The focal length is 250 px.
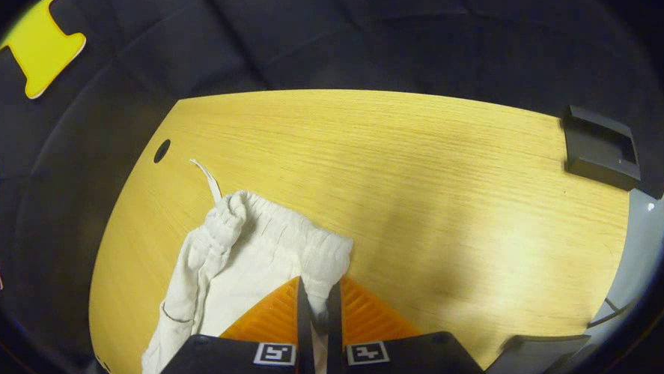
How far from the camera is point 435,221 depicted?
139mm

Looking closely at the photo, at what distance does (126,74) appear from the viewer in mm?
288

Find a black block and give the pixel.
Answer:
(601,145)

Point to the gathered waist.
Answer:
(263, 238)

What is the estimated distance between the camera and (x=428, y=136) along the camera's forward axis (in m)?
0.167

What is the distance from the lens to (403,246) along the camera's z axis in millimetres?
140

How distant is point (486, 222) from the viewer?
125 millimetres

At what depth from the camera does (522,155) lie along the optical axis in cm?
13.1
